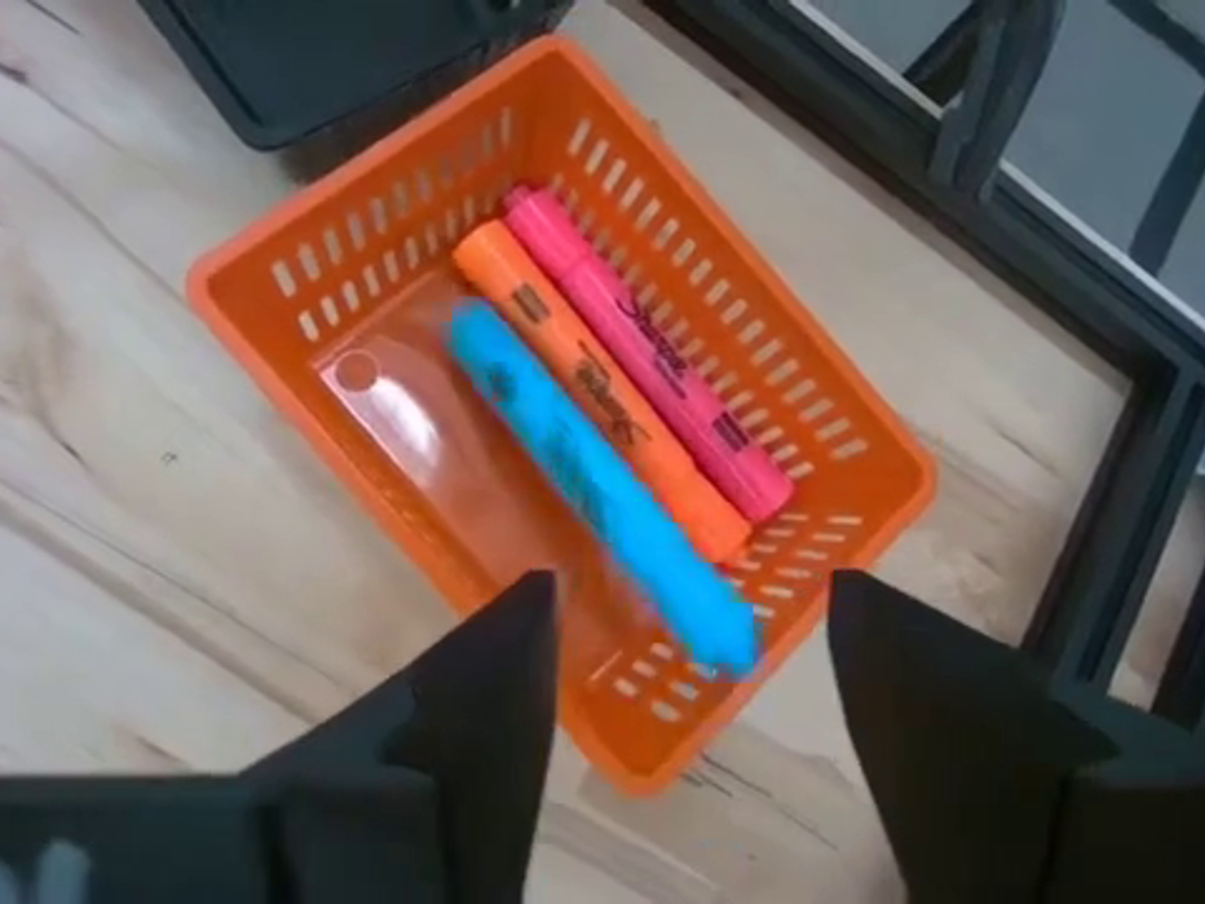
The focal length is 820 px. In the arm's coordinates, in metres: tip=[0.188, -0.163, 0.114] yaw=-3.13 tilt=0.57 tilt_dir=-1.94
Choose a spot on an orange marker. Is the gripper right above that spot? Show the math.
Orange marker: pixel (573, 377)
Going straight down, the gripper lands at: (544, 590)
Offset right in the picture: about 0.005 m
Offset up in the picture: about 0.060 m
Picture right, in the arm's axes = (cos(yaw), sin(yaw)) = (cos(-3.13), sin(-3.13)) = (-1.000, -0.012)
Picture up, in the arm's axes = (-sin(yaw), cos(yaw)) = (0.012, -1.000)
Move = offset right * picture right + offset up * picture up = 0.005 * (-1.000, -0.012) + 0.060 * (0.012, -1.000) = (-0.004, -0.060) m
Target = tip + move = (0.188, -0.163) + (-0.004, -0.060) = (0.184, -0.223) m
Distance to move = sqrt((-0.004)^2 + (-0.060)^2) = 0.060 m
Lined up (within 0.02 m)? 0.060 >= 0.02, so no
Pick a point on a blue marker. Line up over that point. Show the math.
Blue marker: pixel (601, 490)
Going straight down, the gripper lands at: (544, 590)
Offset right in the picture: about 0.006 m
Offset up in the picture: about 0.024 m
Picture right, in the arm's axes = (cos(yaw), sin(yaw)) = (cos(-3.13), sin(-3.13)) = (-1.000, -0.012)
Picture up, in the arm's axes = (-sin(yaw), cos(yaw)) = (0.012, -1.000)
Move = offset right * picture right + offset up * picture up = 0.006 * (-1.000, -0.012) + 0.024 * (0.012, -1.000) = (-0.006, -0.024) m
Target = tip + move = (0.188, -0.163) + (-0.006, -0.024) = (0.182, -0.187) m
Distance to move = sqrt((-0.006)^2 + (-0.024)^2) = 0.025 m
Already lined up (within 0.02 m)? 0.025 >= 0.02, so no
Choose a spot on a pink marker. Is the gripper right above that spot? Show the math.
Pink marker: pixel (651, 365)
Going straight down, the gripper lands at: (544, 590)
Offset right in the picture: about 0.028 m
Offset up in the picture: about 0.065 m
Picture right, in the arm's axes = (cos(yaw), sin(yaw)) = (cos(-3.13), sin(-3.13)) = (-1.000, -0.012)
Picture up, in the arm's axes = (-sin(yaw), cos(yaw)) = (0.012, -1.000)
Move = offset right * picture right + offset up * picture up = 0.028 * (-1.000, -0.012) + 0.065 * (0.012, -1.000) = (-0.027, -0.065) m
Target = tip + move = (0.188, -0.163) + (-0.027, -0.065) = (0.161, -0.228) m
Distance to move = sqrt((-0.027)^2 + (-0.065)^2) = 0.070 m
Lined up (within 0.02 m)? 0.070 >= 0.02, so no
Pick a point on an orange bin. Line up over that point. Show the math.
Orange bin: pixel (312, 252)
Going straight down, the gripper lands at: (544, 590)
Offset right in the picture: about -0.064 m
Offset up in the picture: about 0.079 m
Picture right, in the arm's axes = (cos(yaw), sin(yaw)) = (cos(-3.13), sin(-3.13)) = (-1.000, -0.012)
Picture up, in the arm's axes = (-sin(yaw), cos(yaw)) = (0.012, -1.000)
Move = offset right * picture right + offset up * picture up = -0.064 * (-1.000, -0.012) + 0.079 * (0.012, -1.000) = (0.065, -0.078) m
Target = tip + move = (0.188, -0.163) + (0.065, -0.078) = (0.253, -0.241) m
Distance to move = sqrt(0.065^2 + (-0.078)^2) = 0.102 m
Already lined up (within 0.02 m)? 0.102 >= 0.02, so no
